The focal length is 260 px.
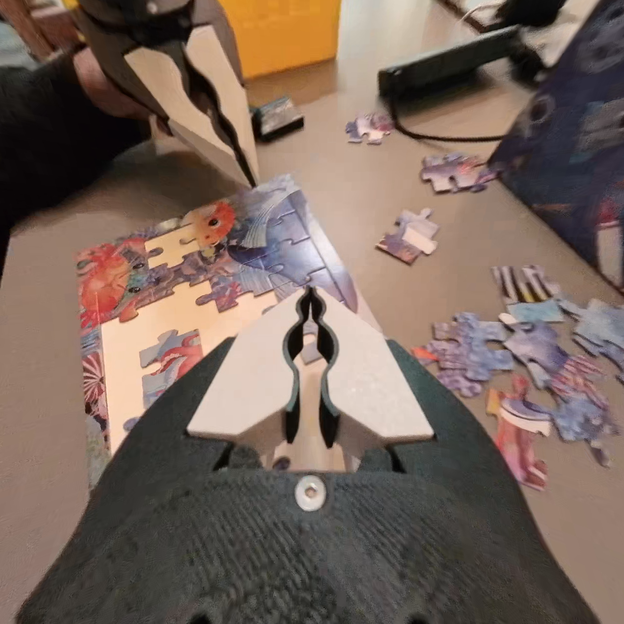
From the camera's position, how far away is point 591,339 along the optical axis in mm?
174

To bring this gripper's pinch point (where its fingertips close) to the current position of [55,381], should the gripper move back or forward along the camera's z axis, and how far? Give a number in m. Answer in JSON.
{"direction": "forward", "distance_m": 0.045}

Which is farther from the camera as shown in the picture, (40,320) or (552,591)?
(40,320)

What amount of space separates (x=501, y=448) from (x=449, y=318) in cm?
8.5

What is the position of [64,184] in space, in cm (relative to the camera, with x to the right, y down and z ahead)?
(-25.2, -13.0, 26.6)

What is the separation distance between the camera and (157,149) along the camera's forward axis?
0.982 ft

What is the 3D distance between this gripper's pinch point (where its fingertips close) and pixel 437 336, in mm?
100

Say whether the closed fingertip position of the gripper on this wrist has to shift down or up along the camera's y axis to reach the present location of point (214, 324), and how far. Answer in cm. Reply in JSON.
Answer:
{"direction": "down", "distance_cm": 2.4}

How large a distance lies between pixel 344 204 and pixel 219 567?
0.818 feet

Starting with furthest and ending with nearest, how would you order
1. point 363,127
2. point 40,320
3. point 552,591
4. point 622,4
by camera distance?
point 363,127 → point 40,320 → point 622,4 → point 552,591

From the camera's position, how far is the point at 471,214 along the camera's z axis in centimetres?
22.6

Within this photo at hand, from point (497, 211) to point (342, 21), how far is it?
38.6cm

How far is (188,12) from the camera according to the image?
0.570 feet

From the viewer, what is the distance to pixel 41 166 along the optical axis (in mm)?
247

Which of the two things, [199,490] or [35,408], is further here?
[35,408]

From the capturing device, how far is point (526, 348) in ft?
0.580

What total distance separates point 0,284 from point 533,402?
1.445ft

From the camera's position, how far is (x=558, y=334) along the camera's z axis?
179 millimetres

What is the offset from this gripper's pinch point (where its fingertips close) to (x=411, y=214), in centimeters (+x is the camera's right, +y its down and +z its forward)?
(8.8, -7.1, 7.7)

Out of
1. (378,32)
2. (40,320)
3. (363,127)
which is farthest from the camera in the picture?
(378,32)

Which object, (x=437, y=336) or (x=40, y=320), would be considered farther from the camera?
(x=40, y=320)

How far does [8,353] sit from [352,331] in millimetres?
285

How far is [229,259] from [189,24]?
0.513ft

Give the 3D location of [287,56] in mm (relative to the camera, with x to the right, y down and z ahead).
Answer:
(-31, -320, 328)

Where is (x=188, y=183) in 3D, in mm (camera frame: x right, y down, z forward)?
(-128, -134, 272)

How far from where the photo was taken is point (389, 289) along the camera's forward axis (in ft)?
0.672

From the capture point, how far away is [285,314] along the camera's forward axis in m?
0.108
